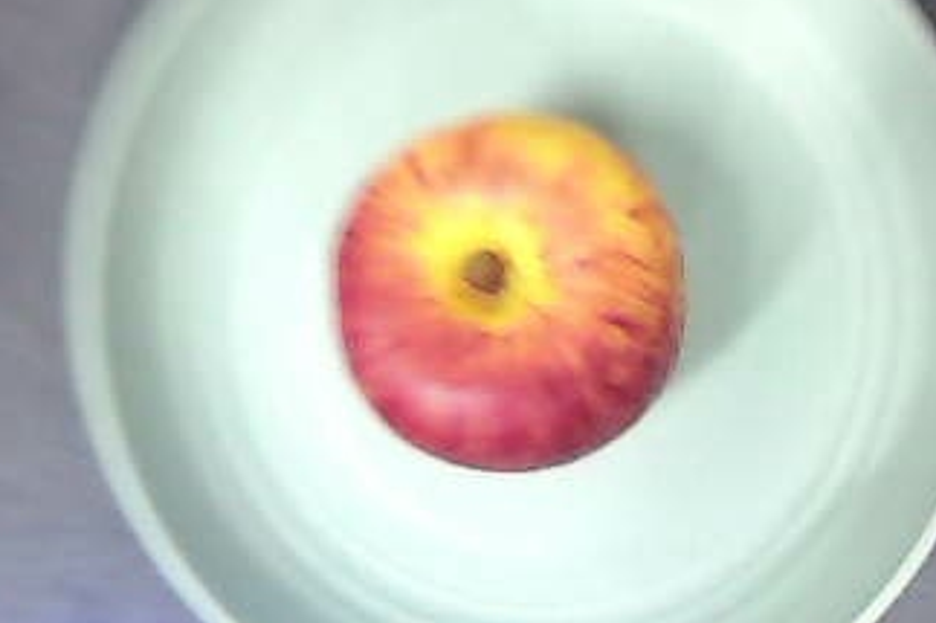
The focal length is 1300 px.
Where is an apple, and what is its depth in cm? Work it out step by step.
Location: (511, 247)
Endpoints: (510, 114), (510, 467)
Size in pixels = 467 - 114 = 353 px
Actual size: about 6.5 cm
Depth = focal length * actual size / size in pixels = 1300 * 6.5 / 353 = 23.9 cm
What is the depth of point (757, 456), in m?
0.300
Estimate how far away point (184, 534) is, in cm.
29.4
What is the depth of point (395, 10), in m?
0.292
